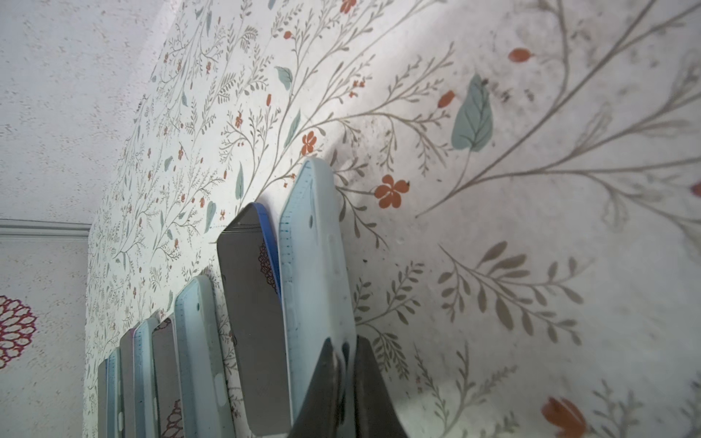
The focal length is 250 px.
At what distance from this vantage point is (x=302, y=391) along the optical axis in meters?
0.13

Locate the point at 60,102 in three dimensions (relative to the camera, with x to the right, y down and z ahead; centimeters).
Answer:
(-54.9, -19.8, 46.6)

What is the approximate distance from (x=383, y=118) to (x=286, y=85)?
3.98 inches

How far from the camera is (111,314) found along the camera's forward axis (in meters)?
0.46

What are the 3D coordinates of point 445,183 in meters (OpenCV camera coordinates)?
(0.046, -0.013, 0.115)

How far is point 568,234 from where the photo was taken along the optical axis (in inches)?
3.47

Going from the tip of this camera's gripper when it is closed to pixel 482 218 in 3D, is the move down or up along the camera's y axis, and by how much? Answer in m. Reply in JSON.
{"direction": "up", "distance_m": 0.048}

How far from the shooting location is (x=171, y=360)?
0.26 meters

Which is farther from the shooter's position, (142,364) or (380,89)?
(142,364)

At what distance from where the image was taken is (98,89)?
47.2cm

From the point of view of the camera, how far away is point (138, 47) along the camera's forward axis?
445 millimetres

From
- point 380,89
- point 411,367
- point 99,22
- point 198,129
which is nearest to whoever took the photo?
point 411,367

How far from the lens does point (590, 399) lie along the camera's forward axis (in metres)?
0.08

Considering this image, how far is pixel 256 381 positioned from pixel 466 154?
7.60 inches

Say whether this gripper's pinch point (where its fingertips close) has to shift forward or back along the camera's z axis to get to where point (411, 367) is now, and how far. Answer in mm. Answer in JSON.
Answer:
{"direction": "forward", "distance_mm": 23}

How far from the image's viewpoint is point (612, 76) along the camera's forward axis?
0.278 ft

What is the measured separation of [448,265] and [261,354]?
0.14 metres

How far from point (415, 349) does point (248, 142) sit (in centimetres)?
20.2

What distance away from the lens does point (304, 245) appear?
15.2cm

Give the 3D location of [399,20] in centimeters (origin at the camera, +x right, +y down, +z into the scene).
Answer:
(2.9, -10.3, 13.9)

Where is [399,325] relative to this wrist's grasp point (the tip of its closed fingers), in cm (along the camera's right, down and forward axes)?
(2.7, 0.3, 2.9)

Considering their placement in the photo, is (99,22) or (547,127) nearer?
(547,127)

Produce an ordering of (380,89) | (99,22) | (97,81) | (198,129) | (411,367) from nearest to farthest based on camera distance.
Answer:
(411,367)
(380,89)
(198,129)
(99,22)
(97,81)

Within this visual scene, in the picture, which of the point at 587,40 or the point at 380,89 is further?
the point at 380,89

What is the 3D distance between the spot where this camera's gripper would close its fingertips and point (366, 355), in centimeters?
1.6

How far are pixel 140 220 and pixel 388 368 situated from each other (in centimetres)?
46.7

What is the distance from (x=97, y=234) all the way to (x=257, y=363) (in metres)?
0.72
